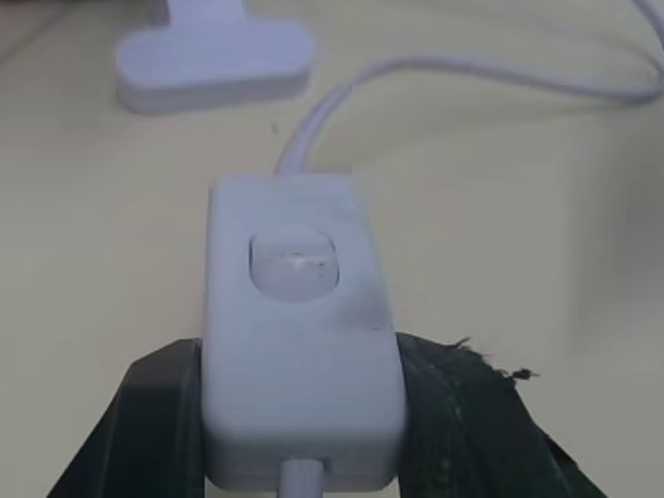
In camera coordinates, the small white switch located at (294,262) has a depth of 96 mm.
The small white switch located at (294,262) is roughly 12 mm across.
